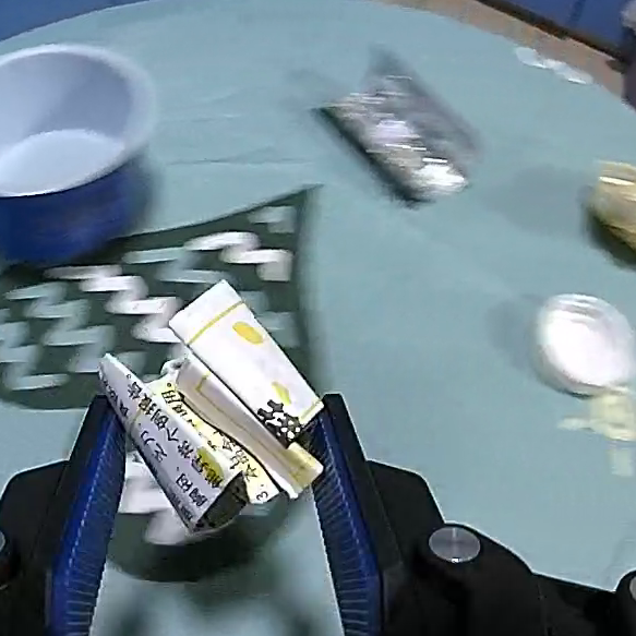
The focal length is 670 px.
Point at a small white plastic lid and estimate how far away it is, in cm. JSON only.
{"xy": [586, 344], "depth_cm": 23.1}
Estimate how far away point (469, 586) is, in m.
0.065
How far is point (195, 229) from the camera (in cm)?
27.3
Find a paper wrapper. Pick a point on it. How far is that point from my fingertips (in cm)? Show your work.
Where the fingertips would meet: pixel (217, 435), depth ≈ 13.1 cm
Paper wrapper: pixel (216, 324), depth ≈ 11.6 cm
Forward = object depth - fingertip depth = 11.6 - 13.1 = -1.5 cm
Right of the fingertips ≈ 0.0 cm
Down from the fingertips ≈ -2.4 cm
Distance = sqrt(forward^2 + right^2 + down^2) = sqrt((-1.5)^2 + 0.0^2 + (-2.4)^2) = 2.8 cm
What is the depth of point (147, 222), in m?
0.276
